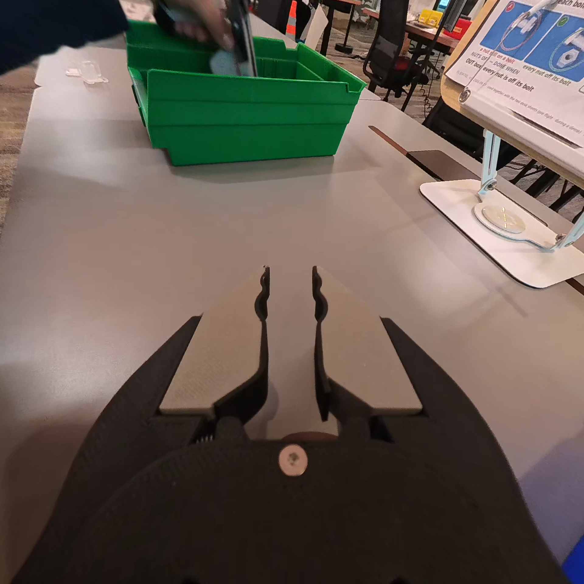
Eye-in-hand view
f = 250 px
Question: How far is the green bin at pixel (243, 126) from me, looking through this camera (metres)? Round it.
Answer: 0.32 metres

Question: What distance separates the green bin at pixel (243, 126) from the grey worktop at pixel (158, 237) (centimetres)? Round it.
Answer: 18 centimetres

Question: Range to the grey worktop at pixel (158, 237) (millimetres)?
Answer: 251 millimetres

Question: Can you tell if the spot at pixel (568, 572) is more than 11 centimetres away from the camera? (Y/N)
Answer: Y

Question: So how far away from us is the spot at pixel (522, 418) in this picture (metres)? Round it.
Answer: 0.20 metres

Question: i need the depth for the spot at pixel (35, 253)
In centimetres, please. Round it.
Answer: 22 centimetres

